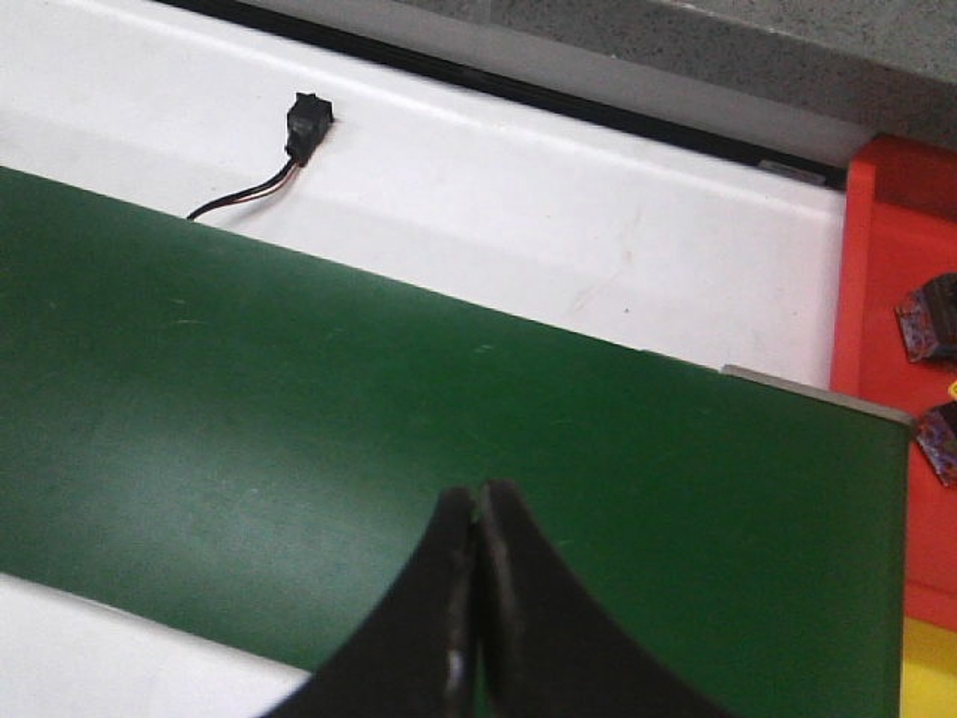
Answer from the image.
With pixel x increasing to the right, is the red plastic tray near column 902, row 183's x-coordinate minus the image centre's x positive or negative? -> Positive
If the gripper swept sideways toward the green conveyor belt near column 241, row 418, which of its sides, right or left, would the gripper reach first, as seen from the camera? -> Right
